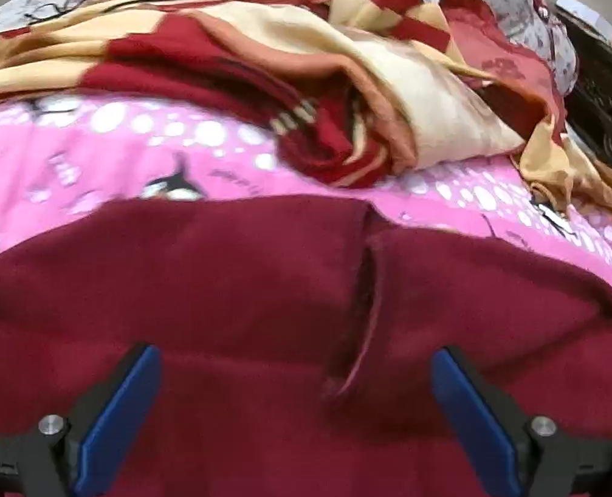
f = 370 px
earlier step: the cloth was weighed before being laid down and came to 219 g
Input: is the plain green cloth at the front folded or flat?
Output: the plain cloth at the front is dark red, not green, and it has a raised fold in it.
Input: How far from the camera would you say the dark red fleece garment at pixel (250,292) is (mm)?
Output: 147 mm
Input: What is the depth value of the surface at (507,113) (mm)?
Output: 311 mm
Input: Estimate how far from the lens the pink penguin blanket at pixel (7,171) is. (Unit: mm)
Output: 146 mm
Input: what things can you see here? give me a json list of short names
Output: ["dark red cloth", "pink patterned sheet", "red, cream and orange blanket", "gripper fingers with blue pads"]
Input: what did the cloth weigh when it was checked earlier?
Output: 219 g
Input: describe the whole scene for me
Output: a plain dark red cloth lies in front of the gripper, with a raised fold near the middle. behind it is a pink sheet with white spots and cartoon figures, and a crumpled blanket in red, cream and orange is bunched up at the back.
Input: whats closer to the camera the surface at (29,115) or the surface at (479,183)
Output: The surface at (29,115)
